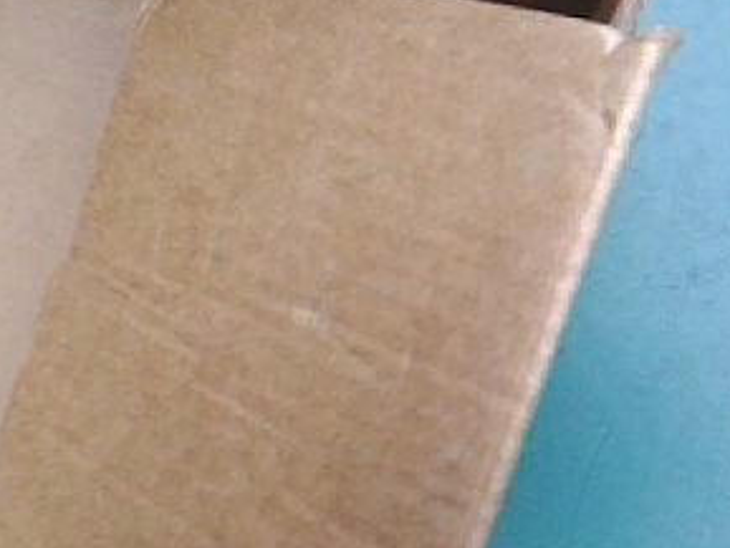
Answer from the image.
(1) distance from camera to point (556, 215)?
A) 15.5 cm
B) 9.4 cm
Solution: A) 15.5 cm
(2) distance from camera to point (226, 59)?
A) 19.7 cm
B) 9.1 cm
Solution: A) 19.7 cm
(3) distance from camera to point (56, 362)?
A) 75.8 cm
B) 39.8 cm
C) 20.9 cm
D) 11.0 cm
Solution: C) 20.9 cm
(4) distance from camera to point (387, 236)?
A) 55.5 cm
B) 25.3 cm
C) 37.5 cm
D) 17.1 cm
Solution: D) 17.1 cm
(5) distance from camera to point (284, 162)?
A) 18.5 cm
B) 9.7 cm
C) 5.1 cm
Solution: A) 18.5 cm
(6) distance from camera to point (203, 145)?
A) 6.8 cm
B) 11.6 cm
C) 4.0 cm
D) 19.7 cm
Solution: D) 19.7 cm
